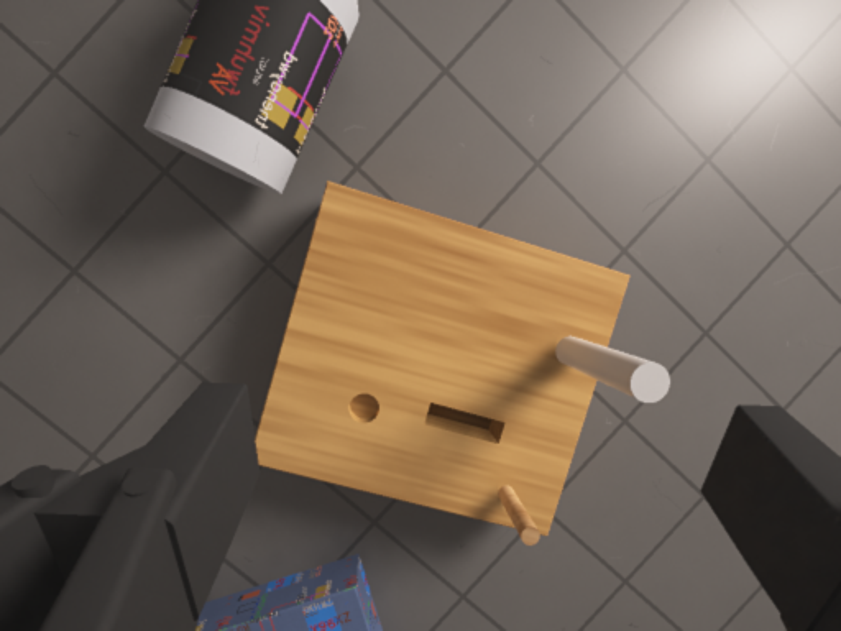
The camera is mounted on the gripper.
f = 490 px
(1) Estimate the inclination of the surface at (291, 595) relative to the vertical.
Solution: 0 deg
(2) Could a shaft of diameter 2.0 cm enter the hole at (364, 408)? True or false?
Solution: false
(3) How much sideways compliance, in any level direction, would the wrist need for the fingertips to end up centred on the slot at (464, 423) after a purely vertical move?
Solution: 2.9 cm
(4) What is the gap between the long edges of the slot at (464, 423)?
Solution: 0.9 cm
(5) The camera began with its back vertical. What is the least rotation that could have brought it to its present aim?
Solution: 83 deg
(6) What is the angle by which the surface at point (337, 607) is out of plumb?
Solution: 90 deg
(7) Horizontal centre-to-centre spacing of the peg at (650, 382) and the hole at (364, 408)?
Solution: 8.6 cm
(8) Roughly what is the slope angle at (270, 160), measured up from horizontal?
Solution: 58 deg
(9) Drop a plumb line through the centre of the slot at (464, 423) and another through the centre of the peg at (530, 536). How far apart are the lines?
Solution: 3.4 cm
